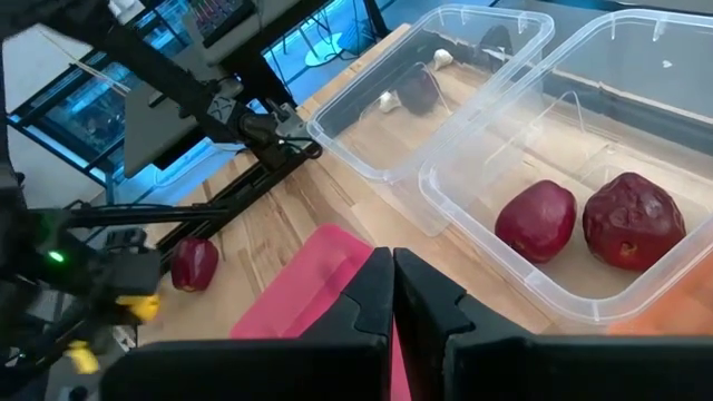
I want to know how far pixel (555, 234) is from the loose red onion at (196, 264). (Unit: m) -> 0.501 metres
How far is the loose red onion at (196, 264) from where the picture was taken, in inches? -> 22.2 inches
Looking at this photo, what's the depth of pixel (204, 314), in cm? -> 55.5 centimetres
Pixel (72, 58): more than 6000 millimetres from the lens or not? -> no
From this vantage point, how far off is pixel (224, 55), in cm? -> 82.9 centimetres
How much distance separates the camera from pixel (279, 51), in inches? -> 132.6 inches
